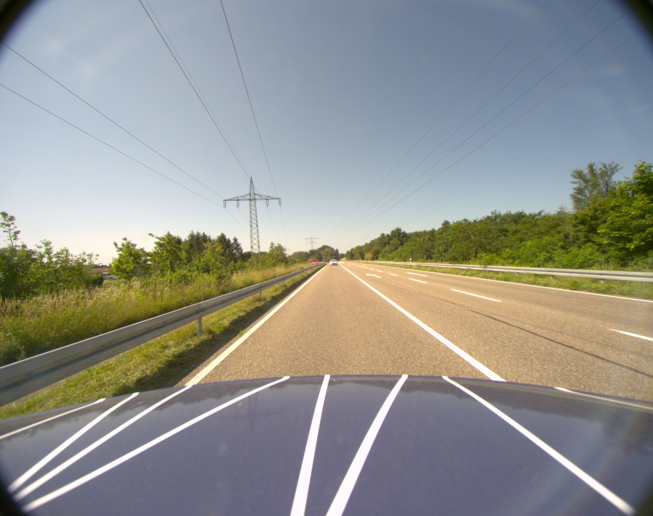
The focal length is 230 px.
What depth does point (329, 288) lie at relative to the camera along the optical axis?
42.6ft

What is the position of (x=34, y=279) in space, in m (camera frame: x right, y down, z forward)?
(-16.22, 1.03, 12.68)

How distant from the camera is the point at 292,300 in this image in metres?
9.69

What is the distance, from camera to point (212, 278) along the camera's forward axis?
44.6 feet

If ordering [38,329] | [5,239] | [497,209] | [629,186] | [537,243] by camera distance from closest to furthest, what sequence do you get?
[38,329], [5,239], [629,186], [537,243], [497,209]

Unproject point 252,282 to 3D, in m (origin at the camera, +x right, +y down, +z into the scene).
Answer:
(-5.43, 1.60, 16.51)

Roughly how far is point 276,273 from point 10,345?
19354 mm

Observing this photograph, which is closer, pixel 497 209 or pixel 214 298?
pixel 214 298

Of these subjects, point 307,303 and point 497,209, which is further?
point 497,209

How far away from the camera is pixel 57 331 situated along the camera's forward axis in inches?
198

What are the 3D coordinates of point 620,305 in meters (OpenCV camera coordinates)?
(8.73, 1.34, 6.84)

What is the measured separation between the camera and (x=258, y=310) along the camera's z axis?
767 centimetres

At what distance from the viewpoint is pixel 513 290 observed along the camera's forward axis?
33.5 feet

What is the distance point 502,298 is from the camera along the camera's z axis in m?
8.49

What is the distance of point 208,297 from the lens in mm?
11100

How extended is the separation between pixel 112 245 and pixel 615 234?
3206 cm

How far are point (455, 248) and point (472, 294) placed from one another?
2542 centimetres

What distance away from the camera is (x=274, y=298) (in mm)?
9557

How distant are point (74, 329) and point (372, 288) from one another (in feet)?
36.4

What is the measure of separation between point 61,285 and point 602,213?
36044 millimetres

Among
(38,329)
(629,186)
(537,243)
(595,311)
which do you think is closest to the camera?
(38,329)

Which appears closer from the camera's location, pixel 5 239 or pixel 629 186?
pixel 5 239

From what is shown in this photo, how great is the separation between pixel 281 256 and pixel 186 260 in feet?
67.4
